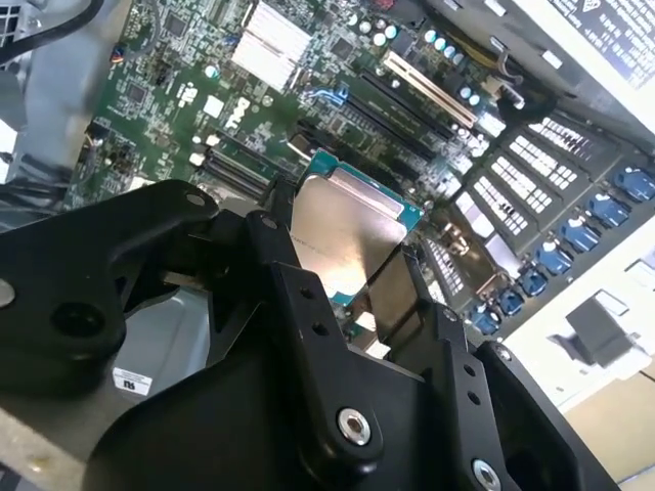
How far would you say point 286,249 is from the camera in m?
0.102

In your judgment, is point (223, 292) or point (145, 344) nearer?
point (223, 292)

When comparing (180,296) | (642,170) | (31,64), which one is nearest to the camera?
(642,170)

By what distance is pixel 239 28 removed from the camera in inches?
11.12

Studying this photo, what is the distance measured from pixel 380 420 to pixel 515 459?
45 mm

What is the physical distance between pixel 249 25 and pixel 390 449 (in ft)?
0.937

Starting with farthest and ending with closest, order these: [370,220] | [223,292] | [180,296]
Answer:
[180,296]
[370,220]
[223,292]

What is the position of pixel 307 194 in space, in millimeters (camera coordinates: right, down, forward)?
(-6, -17, 136)

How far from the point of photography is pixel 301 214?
0.140 m

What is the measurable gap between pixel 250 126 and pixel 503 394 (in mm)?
274

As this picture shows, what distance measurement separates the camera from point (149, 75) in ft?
0.975

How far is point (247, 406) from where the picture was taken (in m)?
0.066

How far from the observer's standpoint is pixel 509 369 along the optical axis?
4.19 inches

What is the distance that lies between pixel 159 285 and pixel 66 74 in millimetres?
300

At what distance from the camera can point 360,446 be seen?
60 mm

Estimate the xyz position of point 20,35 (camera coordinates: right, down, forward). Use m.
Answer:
(-0.216, -0.148, 0.284)

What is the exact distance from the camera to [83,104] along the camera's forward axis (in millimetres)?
320

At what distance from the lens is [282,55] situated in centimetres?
28.7

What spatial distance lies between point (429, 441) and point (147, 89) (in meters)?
0.315

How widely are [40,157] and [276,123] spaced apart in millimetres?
207

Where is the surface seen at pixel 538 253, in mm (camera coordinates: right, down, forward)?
(135, 5, 256)

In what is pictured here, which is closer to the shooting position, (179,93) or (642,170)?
(642,170)
